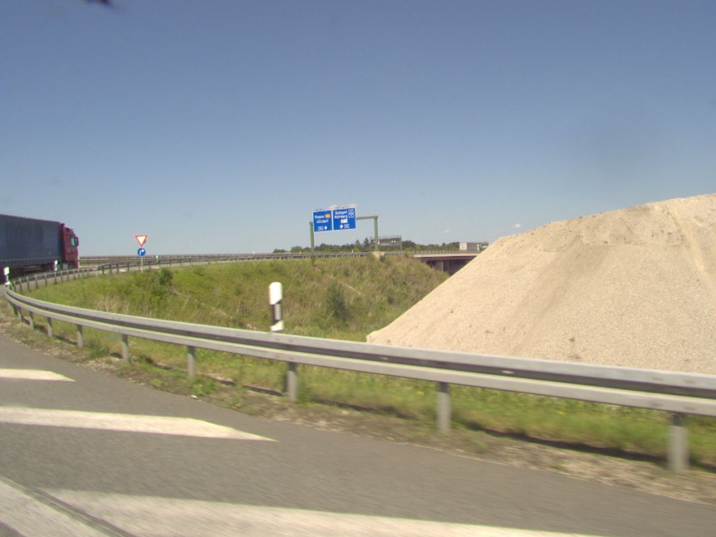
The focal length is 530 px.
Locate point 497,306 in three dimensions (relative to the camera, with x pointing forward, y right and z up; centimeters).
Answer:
(3034, 811, -213)

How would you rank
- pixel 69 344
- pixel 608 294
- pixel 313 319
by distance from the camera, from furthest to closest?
pixel 313 319 → pixel 608 294 → pixel 69 344

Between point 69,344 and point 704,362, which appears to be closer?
point 69,344

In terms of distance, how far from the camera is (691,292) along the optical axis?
24.4m

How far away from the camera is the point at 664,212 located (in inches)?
1174

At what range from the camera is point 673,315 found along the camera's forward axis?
2354cm

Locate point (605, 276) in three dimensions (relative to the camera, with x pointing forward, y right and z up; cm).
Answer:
(2702, 1294, -40)

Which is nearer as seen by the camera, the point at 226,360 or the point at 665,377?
the point at 226,360

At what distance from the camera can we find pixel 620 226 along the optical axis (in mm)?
30304

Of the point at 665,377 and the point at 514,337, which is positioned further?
the point at 514,337

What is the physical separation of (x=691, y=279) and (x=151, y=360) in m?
25.4

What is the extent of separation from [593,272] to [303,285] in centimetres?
4353

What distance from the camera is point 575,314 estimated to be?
25840mm

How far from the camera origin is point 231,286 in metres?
55.1

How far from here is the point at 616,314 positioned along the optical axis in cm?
2467

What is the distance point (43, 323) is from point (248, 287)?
43.5 metres

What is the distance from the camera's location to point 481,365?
26.6m

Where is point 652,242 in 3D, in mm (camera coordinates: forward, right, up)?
(28219, 16175, 1331)

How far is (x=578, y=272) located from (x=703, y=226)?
7.05 m

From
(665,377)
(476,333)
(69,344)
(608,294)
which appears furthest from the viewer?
(476,333)

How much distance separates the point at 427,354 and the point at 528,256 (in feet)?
29.6

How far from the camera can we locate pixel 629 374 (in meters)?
21.8

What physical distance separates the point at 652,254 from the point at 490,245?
15767 millimetres
